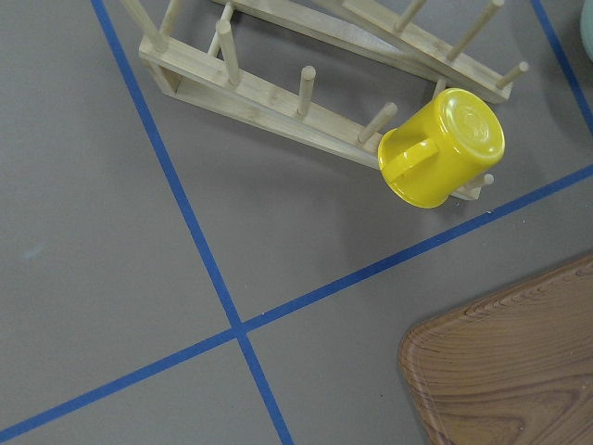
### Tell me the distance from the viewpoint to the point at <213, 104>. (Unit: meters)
0.396 m.

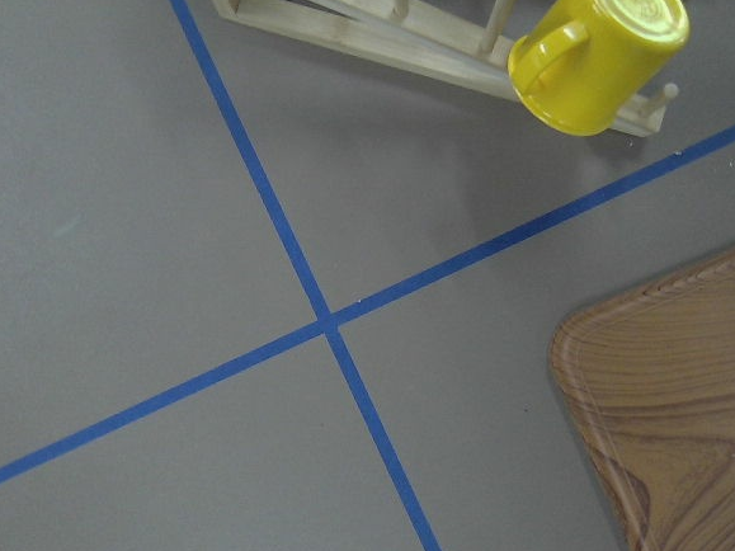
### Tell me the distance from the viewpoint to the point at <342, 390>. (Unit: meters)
0.407 m.

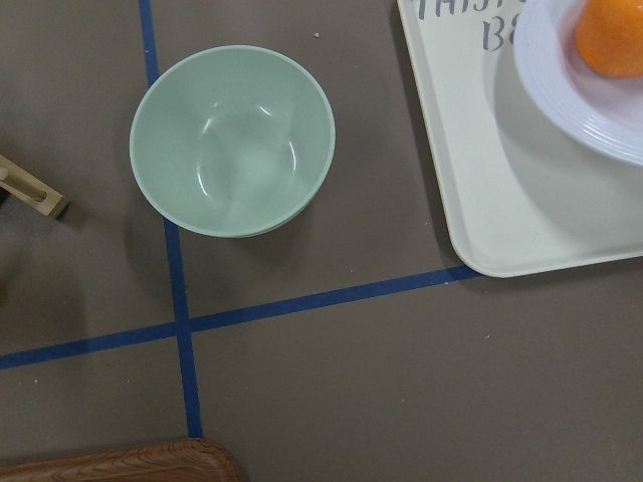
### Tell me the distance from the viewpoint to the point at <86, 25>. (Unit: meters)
0.395 m.

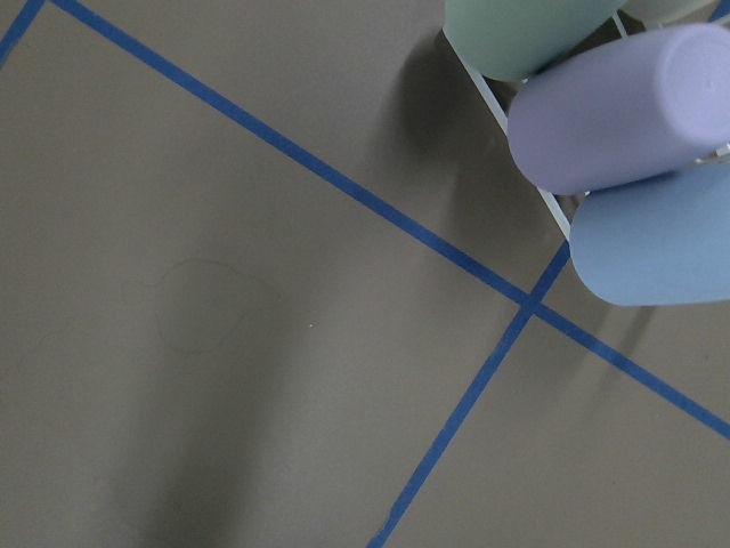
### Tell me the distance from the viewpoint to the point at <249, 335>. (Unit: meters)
0.365 m.

